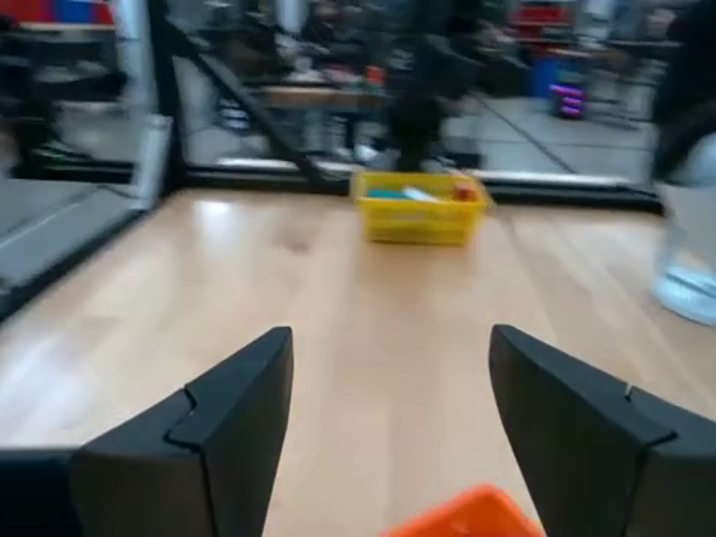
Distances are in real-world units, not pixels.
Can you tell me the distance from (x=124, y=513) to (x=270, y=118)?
28.15 inches

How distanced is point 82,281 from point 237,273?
0.15 metres

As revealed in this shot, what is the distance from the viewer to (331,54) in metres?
2.28

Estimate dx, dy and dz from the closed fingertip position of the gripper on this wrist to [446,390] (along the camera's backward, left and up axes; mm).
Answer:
(-237, -54, -68)

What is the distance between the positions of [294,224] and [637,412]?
0.57 meters

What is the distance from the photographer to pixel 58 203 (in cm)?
65.7

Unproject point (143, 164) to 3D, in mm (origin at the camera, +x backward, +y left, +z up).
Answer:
(-677, 302, 146)

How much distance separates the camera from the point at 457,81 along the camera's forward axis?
0.50 metres

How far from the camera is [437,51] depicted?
0.50 meters

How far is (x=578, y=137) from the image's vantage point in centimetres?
474.4

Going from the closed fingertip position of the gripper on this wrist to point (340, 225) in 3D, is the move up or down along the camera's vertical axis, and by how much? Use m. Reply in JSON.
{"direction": "up", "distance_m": 0.073}

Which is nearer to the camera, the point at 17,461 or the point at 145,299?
the point at 17,461

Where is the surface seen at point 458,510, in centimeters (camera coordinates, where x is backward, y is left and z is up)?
(-19.9, -4.1, -9.9)

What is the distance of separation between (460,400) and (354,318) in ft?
0.42

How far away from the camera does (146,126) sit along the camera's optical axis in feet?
2.28

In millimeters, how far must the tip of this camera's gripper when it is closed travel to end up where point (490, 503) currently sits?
130

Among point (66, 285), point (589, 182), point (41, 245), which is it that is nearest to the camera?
point (66, 285)

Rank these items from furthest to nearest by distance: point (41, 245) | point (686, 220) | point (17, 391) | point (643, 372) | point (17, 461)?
point (41, 245) → point (686, 220) → point (643, 372) → point (17, 391) → point (17, 461)

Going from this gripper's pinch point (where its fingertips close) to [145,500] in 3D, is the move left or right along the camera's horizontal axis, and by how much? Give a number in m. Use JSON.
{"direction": "left", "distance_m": 0.029}

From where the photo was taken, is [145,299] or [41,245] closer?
[145,299]

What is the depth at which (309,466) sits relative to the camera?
0.28m

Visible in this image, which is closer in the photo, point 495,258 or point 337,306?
point 337,306

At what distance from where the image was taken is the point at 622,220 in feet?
2.21

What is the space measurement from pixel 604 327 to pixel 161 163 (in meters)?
0.60

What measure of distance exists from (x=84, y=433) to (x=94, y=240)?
0.32m

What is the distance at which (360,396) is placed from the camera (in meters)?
0.34

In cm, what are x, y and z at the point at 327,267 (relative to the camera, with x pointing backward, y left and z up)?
(-51.6, 3.3, 0.1)
